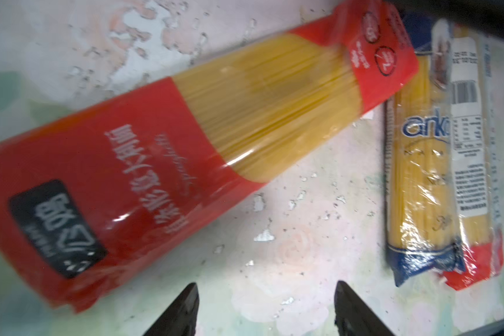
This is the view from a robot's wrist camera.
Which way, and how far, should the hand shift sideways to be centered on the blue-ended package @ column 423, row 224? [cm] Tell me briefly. 13.6 centimeters right, more or less.
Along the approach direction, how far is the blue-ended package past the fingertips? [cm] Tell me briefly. 7.0 centimeters.
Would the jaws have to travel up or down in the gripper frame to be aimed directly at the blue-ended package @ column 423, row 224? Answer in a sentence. Move the gripper down.
